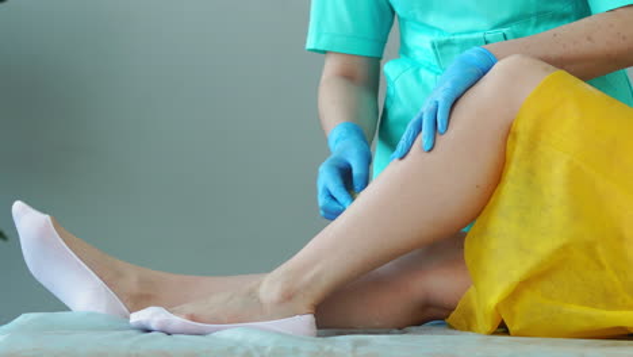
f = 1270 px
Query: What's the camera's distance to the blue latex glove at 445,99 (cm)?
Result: 145.6 cm
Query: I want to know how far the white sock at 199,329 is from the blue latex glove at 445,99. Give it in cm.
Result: 38.9 cm
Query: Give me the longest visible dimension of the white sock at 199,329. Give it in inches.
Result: 8.4 in
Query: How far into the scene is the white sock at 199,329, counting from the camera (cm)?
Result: 146.2 cm
